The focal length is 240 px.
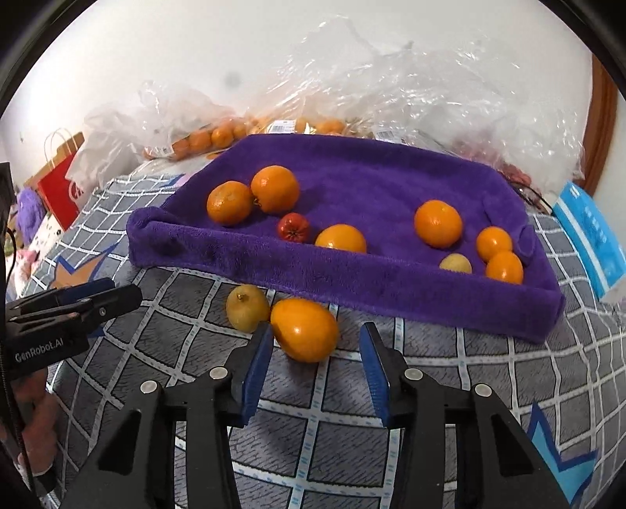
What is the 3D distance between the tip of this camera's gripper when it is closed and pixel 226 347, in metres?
0.057

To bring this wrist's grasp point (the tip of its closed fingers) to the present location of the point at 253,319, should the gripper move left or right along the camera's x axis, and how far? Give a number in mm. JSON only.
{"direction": "left", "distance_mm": 36}

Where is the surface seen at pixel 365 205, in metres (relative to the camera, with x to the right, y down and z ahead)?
(0.045, -0.058, 0.219)

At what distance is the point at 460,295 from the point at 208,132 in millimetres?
437

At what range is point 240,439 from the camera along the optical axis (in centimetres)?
9.4

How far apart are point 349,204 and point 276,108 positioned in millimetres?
241

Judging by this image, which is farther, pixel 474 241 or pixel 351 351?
pixel 474 241

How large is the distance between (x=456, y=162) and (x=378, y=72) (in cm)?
18.3

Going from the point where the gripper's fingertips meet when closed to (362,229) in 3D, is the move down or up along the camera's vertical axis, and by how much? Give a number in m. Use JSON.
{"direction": "up", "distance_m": 0.067}

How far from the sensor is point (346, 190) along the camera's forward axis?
0.781 ft

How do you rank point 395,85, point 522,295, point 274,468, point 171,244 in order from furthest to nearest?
point 395,85 → point 171,244 → point 522,295 → point 274,468

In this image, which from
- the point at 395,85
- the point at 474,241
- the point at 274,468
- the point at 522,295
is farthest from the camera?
the point at 395,85

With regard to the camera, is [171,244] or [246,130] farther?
[246,130]

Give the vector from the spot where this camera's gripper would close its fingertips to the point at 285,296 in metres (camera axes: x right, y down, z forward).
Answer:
(-0.022, -0.018, 0.026)

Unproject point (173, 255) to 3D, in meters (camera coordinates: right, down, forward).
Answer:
(-0.113, -0.009, 0.166)

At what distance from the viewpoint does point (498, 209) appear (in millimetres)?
194

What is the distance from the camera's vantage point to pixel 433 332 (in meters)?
0.134

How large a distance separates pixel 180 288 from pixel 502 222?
0.289 m

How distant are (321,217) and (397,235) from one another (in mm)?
66

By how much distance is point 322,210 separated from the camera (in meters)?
0.214

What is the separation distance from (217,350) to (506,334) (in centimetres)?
18.7

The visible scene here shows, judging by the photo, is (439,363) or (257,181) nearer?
(439,363)

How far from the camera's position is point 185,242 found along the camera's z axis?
15.6 cm

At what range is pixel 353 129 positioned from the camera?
302 mm

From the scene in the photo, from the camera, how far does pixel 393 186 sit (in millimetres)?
242

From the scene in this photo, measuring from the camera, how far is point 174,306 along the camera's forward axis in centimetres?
14.9

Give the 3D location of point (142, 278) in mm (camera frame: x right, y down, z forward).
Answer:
(-147, 10, 164)
